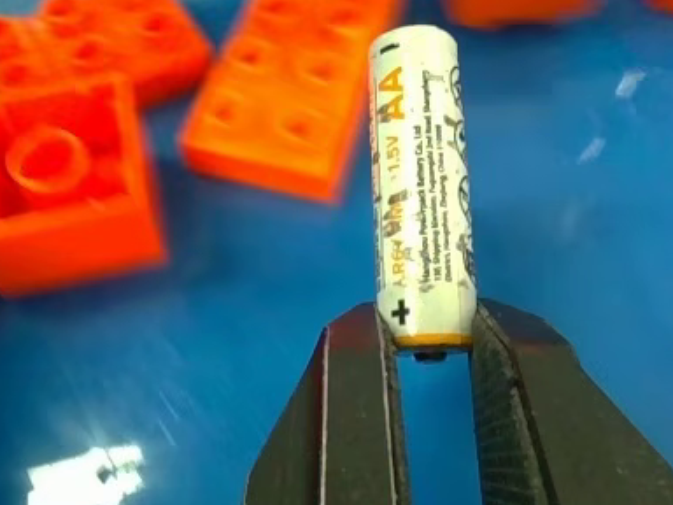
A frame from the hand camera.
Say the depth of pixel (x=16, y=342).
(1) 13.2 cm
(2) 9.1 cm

(1)

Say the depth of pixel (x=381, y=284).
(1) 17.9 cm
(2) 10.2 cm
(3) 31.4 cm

(2)

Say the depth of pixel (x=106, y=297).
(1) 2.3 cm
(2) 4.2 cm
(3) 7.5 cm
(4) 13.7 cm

(4)

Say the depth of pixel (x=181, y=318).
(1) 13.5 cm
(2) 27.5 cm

(1)

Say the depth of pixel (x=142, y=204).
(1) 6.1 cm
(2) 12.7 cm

(2)

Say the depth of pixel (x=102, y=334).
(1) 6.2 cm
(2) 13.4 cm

(2)

